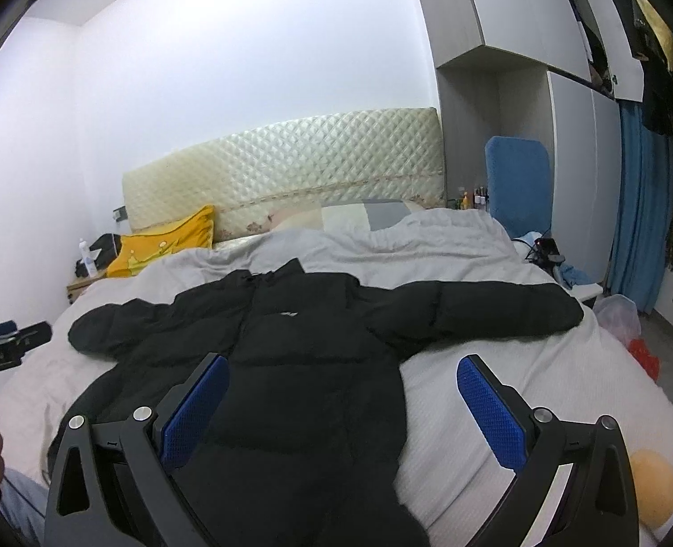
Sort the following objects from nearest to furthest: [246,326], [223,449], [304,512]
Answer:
[304,512], [223,449], [246,326]

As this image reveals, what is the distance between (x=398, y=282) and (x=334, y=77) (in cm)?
107.2

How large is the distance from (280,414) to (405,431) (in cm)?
14.6

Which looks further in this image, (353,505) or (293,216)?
(293,216)

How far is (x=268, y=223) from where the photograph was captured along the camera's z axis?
4.154 ft

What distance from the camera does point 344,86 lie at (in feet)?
3.613

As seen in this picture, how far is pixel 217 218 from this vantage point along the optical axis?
1.240 meters

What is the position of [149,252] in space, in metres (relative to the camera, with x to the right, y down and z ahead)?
(-0.856, -0.099, 1.051)

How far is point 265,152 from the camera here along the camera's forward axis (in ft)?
3.787

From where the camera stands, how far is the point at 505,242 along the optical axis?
31.36 inches

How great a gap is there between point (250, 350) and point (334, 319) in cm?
15.2

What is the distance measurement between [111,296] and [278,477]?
955 mm

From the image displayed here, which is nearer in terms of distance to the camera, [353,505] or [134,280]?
[353,505]

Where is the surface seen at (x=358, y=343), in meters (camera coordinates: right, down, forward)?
(0.033, 0.106, 0.406)

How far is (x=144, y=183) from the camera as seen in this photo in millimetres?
1142

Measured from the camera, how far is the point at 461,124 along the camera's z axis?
1129mm

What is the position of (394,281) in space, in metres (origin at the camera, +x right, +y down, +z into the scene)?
(0.138, 0.020, 0.649)

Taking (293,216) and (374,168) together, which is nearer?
(293,216)

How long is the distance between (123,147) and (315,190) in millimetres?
1191

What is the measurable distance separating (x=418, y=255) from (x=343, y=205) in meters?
0.437

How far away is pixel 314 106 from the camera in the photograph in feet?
3.729

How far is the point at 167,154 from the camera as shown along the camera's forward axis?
3.810ft

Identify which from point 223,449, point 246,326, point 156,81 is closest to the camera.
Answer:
point 223,449
